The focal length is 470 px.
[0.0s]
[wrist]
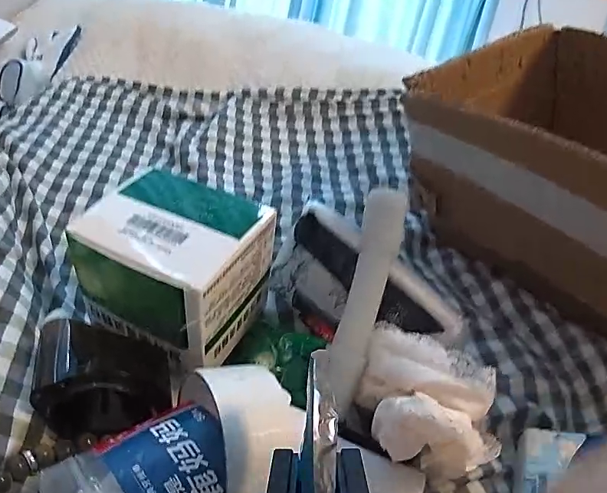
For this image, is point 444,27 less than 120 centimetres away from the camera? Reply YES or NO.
NO
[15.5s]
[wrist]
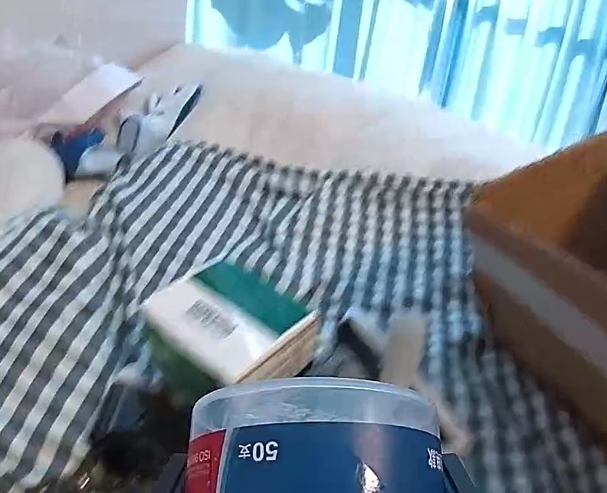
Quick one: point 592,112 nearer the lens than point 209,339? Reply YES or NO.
NO
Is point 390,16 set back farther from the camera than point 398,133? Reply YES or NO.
YES
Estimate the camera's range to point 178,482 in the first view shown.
14.6 centimetres
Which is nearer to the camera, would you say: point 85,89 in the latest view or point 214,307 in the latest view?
point 214,307 in the latest view
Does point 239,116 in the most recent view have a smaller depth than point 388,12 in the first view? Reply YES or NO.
YES
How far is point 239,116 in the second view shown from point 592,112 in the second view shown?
197.5 centimetres
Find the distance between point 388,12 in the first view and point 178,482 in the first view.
230.7 centimetres
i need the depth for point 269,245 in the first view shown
26.7 centimetres
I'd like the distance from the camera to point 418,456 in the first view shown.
21.8 centimetres
